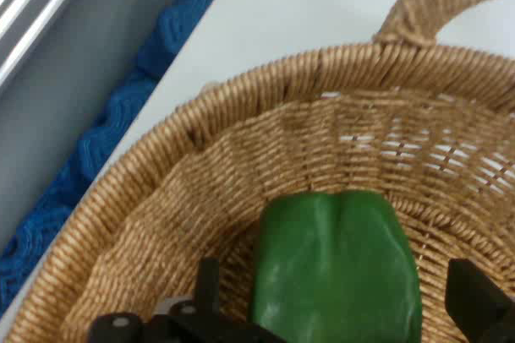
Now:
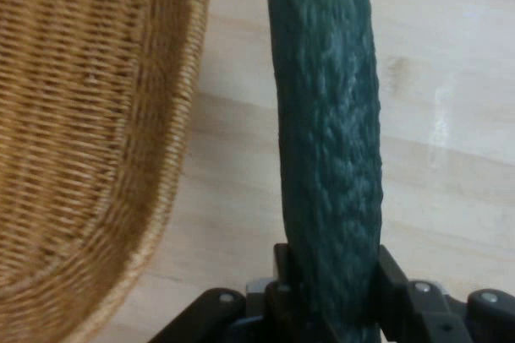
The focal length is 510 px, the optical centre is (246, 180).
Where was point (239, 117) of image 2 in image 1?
out of view
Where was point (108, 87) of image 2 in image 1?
out of view
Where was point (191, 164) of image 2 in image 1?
out of view
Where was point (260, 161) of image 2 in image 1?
out of view
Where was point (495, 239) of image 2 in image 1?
out of view
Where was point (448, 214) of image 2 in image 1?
out of view
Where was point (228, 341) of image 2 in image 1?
moved
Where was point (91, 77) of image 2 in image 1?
out of view
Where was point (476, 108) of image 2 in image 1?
out of view
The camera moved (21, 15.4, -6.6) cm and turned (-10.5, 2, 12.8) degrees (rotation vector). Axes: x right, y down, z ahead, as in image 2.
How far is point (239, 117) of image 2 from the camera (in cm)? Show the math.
Match in image 1: out of view, so can't triangulate
Depth by eye ≈ 30.6 cm
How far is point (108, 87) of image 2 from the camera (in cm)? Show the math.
Match in image 1: out of view, so can't triangulate
Depth by eye ≈ 30.2 cm
